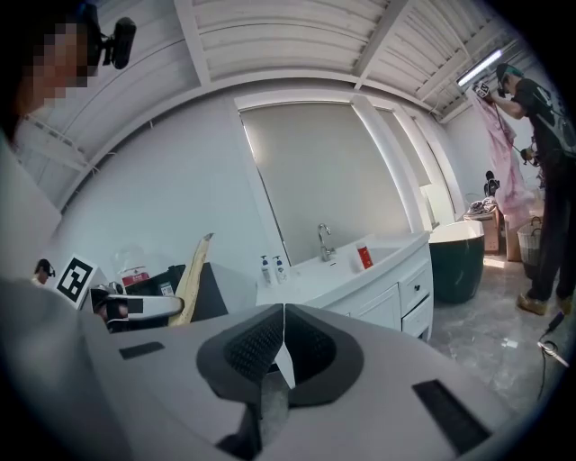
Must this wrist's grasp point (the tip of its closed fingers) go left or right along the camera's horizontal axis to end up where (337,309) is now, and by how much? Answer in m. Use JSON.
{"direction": "right", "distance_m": 0.192}

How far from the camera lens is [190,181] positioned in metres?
0.851

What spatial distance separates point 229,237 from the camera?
0.866 m

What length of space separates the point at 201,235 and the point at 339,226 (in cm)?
109.7

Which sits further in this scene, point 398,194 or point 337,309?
point 398,194

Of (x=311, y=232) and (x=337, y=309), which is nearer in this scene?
(x=337, y=309)

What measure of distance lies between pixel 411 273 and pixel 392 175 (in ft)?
4.501

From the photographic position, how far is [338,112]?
132.0 cm

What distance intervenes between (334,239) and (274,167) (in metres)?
0.807

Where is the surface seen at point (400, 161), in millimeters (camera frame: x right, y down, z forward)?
(1287, -823, 1192)

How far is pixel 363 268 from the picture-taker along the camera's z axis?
0.832m

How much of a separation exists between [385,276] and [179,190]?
54.08 inches

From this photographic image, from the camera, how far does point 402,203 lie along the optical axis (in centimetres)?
133.1

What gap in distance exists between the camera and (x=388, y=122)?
142.9cm

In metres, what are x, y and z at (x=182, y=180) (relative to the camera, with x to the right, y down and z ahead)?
(-0.797, -0.400, 0.841)

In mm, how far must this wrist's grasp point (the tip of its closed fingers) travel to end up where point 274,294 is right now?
544

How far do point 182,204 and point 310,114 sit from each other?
62.08 inches

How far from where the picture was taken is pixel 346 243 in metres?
1.145

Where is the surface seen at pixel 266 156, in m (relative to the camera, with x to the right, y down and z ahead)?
(-0.185, -0.685, 1.107)

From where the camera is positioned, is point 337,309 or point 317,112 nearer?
point 337,309

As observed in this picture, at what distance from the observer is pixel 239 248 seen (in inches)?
34.31

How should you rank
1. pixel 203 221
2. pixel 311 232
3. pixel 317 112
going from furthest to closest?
1. pixel 317 112
2. pixel 311 232
3. pixel 203 221

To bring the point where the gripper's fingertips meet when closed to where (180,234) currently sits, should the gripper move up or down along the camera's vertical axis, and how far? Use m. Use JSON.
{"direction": "up", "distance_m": 0.045}

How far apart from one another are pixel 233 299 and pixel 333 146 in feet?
5.381

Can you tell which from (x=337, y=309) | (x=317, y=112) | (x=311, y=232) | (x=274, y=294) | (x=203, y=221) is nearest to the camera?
(x=337, y=309)

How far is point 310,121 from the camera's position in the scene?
1.224 metres

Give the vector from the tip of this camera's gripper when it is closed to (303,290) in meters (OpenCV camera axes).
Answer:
(0.082, 0.213, 0.498)
